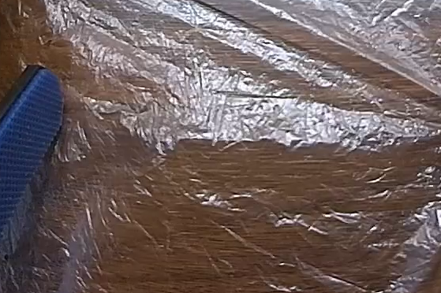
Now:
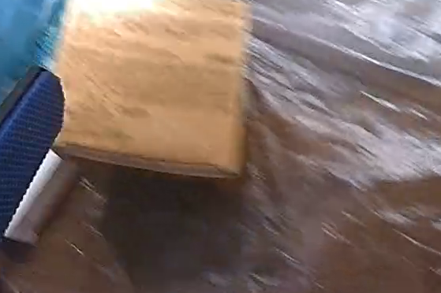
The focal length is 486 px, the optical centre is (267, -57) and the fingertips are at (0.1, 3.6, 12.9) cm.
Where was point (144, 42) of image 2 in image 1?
out of view
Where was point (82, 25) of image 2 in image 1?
out of view
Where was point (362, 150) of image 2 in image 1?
[172, 99]
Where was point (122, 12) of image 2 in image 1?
out of view
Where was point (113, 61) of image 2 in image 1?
out of view
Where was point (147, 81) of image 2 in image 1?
out of view
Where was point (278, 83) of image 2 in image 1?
out of view
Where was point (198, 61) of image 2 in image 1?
out of view
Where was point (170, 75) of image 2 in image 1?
out of view
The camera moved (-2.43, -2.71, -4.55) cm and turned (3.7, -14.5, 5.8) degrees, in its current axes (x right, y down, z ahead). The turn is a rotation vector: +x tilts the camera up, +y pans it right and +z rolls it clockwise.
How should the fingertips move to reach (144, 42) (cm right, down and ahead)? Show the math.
Match in image 1: out of view, so can't triangulate
Estimated depth: about 14.1 cm
Right of the camera: about -3.7 cm
Down from the camera: about 3.0 cm
From the fingertips = (right, down, depth) - fingertips = (-3.7, 3.0, 14.1) - (0.1, 3.6, 12.9) = (-3.8, -0.6, 1.2) cm
If I closed now, would that point be between the fingertips? maybe
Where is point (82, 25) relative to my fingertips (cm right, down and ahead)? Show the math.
Match in image 1: out of view, so can't triangulate
Estimated depth: about 14.2 cm
Right of the camera: about -5.8 cm
Down from the camera: about 2.6 cm
From the fingertips = (right, down, depth) - fingertips = (-5.8, 2.6, 14.2) - (0.1, 3.6, 12.9) = (-5.9, -1.0, 1.3) cm
If I closed now, would that point be between the fingertips? no
